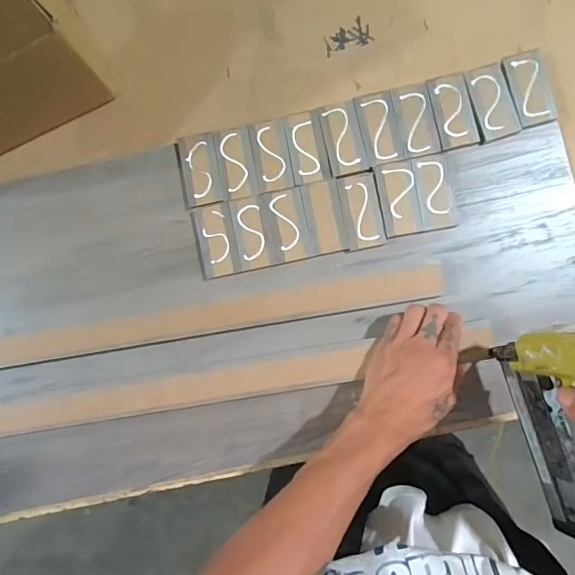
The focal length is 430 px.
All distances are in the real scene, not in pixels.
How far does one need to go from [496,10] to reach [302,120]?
0.26 meters

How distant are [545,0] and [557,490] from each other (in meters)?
0.52

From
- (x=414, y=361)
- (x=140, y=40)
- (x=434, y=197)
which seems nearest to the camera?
(x=414, y=361)

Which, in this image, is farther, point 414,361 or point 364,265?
point 364,265

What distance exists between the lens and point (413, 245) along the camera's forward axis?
1.524ft

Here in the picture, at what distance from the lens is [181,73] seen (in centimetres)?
50.5

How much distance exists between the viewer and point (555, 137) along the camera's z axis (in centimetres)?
46.8

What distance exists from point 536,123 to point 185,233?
15.88 inches

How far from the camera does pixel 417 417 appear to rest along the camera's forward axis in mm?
381

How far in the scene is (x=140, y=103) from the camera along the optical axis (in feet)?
1.67

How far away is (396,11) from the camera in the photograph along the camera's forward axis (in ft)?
1.63

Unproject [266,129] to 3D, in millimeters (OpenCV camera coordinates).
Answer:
(-23, -176, 480)

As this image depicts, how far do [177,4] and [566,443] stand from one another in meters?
0.62

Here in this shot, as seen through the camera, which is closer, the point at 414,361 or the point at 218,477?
the point at 414,361

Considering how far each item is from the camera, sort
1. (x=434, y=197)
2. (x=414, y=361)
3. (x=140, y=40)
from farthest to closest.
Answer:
(x=140, y=40), (x=434, y=197), (x=414, y=361)

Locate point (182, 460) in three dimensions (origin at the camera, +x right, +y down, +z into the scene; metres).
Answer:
(-0.115, 0.191, 0.472)

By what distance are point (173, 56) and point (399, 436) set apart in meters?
0.48

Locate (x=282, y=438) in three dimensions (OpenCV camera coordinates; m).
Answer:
(-0.006, 0.165, 0.470)

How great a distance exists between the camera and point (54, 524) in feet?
4.28

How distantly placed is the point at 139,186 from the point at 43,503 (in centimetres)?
37.7

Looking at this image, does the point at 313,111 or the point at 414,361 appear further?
the point at 313,111

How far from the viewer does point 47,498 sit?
487mm

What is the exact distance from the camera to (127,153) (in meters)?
0.50
